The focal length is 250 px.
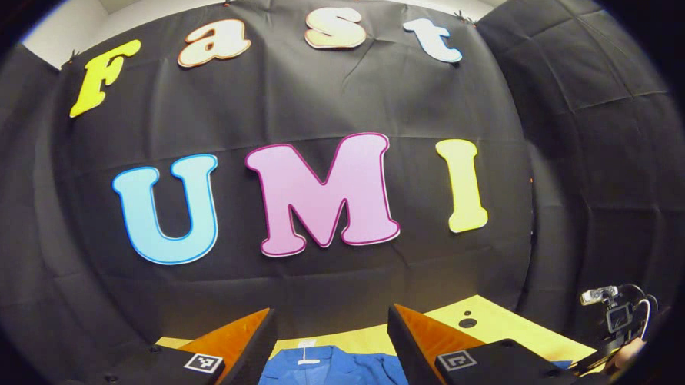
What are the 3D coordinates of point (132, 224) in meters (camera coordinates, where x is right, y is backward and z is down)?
(-0.614, -0.524, 0.094)

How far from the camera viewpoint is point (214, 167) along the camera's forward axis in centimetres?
59.4

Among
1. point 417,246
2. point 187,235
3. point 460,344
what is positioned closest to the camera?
point 460,344

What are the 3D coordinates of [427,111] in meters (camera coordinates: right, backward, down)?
(0.278, -0.728, -0.302)

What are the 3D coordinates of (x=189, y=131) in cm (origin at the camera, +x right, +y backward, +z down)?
(-42.6, -57.9, -20.2)

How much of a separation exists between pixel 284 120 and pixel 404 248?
1.764ft

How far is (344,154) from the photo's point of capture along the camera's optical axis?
25.92 inches

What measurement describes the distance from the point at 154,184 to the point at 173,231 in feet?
0.542

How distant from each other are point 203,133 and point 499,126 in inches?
39.93

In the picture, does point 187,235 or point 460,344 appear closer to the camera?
point 460,344

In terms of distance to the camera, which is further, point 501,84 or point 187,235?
point 501,84

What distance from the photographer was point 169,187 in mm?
562

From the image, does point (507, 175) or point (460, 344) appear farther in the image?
point (507, 175)

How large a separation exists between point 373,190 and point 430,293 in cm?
43.3

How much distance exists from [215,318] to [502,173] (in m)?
1.127

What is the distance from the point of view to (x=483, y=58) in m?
0.808

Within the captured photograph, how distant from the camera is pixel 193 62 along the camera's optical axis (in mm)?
581

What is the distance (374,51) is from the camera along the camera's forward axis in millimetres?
703

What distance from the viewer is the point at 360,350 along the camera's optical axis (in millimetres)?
552

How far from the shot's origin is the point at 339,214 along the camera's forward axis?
0.655 meters

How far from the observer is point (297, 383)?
16.19 inches

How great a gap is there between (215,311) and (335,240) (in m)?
0.448

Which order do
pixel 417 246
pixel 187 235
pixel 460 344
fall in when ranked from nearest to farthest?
1. pixel 460 344
2. pixel 187 235
3. pixel 417 246
